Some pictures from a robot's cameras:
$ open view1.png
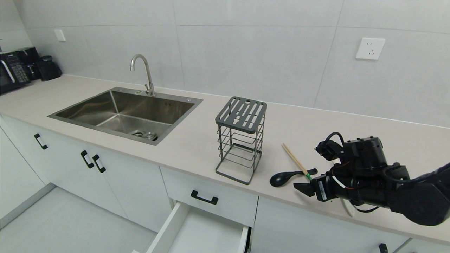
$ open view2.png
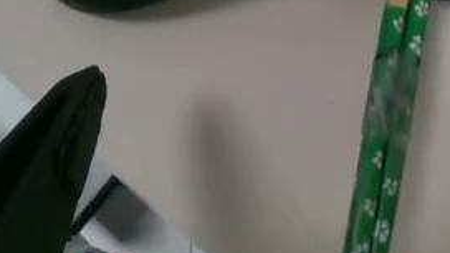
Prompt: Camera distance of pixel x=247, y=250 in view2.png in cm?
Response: Approximately 16.9 centimetres.

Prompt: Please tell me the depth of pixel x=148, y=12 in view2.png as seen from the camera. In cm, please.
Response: Approximately 18.0 centimetres.

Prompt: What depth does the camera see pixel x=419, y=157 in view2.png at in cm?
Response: Approximately 16.3 centimetres.

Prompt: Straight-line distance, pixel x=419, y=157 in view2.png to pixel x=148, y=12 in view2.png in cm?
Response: Approximately 10.0 centimetres.

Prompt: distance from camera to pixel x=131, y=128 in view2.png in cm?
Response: Approximately 17.7 centimetres.

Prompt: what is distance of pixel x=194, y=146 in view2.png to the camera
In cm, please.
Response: Approximately 17.4 centimetres.

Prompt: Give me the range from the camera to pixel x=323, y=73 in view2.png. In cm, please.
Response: Approximately 17.0 centimetres.

